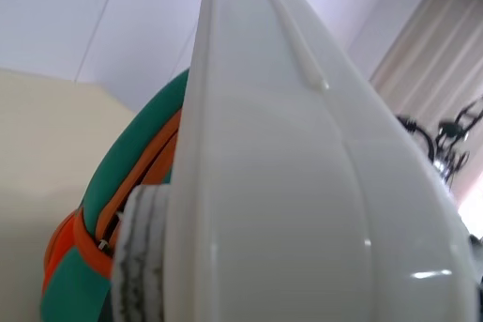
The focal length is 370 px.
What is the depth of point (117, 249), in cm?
6.4
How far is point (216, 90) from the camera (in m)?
0.08
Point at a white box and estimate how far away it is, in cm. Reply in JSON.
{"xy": [296, 241], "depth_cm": 5.8}
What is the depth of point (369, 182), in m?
0.06
